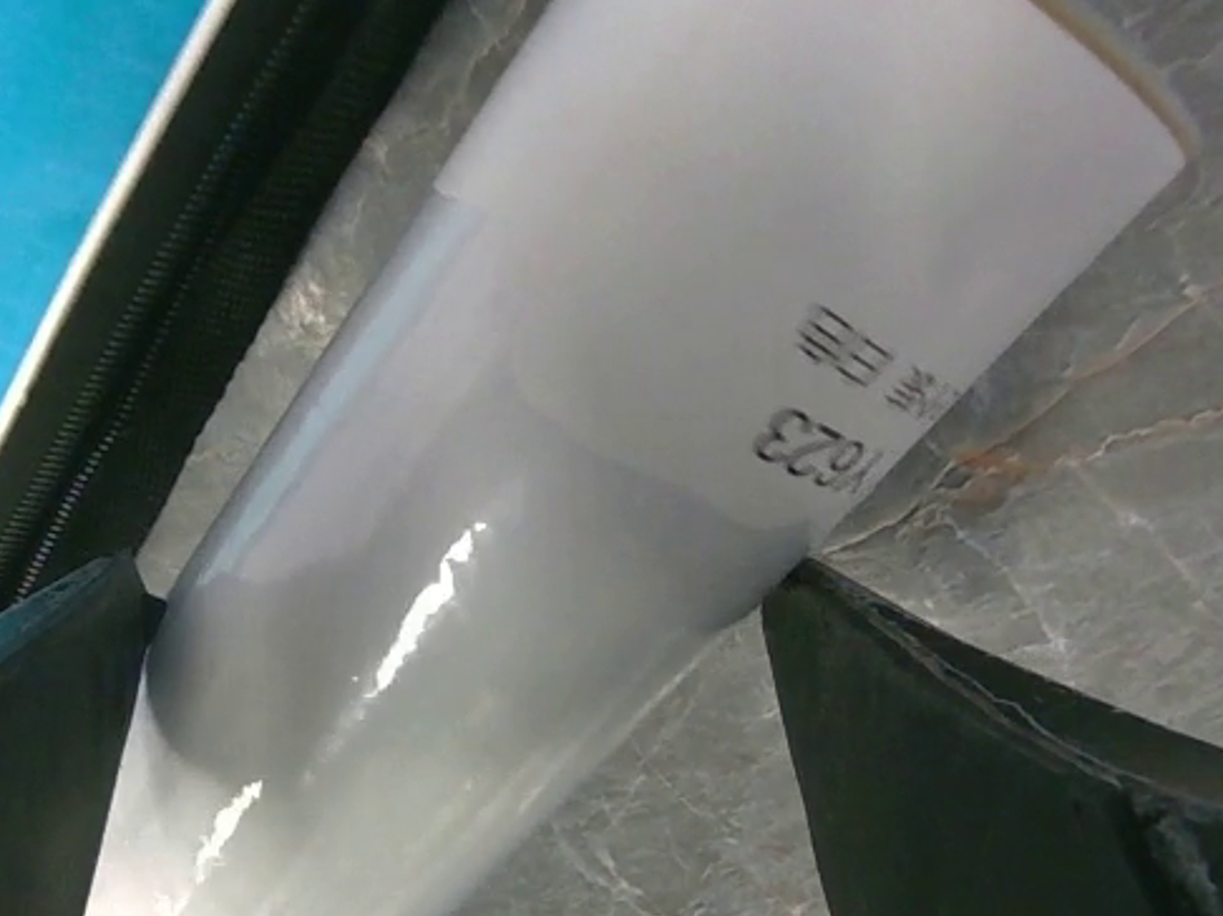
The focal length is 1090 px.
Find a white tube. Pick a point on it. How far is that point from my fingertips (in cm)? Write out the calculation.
Where the fingertips would meet: pixel (453, 579), depth ≈ 15.0 cm
White tube: pixel (821, 139), depth ≈ 10.0 cm
Forward = object depth - fingertip depth = 10.0 - 15.0 = -5.0 cm
Right of the fingertips ≈ 3.5 cm
Down from the fingertips ≈ -4.6 cm
Straight-line distance = √(forward² + right² + down²) = √((-5.0)² + 3.5² + (-4.6)²) = 7.6 cm
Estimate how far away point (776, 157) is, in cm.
10.1
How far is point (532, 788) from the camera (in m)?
0.132
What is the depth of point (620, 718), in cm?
13.1
